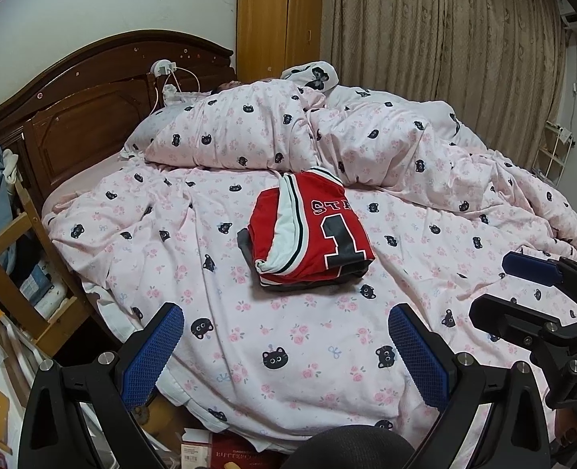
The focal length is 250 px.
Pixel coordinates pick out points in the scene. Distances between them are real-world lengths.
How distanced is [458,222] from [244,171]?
0.59 meters

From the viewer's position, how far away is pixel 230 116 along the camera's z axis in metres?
0.62

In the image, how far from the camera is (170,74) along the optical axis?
3.250 ft

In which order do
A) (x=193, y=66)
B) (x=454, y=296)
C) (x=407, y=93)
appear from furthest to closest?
(x=407, y=93) → (x=193, y=66) → (x=454, y=296)

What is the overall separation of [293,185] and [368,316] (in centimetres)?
24.8

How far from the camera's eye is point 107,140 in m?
0.85

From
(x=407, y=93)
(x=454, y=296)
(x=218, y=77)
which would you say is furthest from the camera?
(x=407, y=93)

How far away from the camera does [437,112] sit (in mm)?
856

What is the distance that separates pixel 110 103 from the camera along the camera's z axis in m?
0.79

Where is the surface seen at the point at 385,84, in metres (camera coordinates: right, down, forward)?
(0.821, -1.265, 1.691)

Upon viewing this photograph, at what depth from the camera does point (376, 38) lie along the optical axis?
1459 millimetres

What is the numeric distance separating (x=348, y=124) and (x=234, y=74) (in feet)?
4.47

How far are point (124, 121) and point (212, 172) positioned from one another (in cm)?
69.9

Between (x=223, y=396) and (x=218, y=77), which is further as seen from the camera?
(x=218, y=77)

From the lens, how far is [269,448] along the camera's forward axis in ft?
0.95

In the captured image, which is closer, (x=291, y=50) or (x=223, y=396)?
(x=223, y=396)

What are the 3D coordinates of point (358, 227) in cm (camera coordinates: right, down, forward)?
(10.8, -1.1, 36.9)

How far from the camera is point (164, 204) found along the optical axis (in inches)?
19.68

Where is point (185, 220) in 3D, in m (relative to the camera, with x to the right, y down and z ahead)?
(-0.202, -0.028, 0.457)

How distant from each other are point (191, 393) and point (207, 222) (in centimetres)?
31.4

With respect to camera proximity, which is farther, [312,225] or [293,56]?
[293,56]

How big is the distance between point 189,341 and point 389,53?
2.25 m

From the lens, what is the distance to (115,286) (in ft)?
1.07
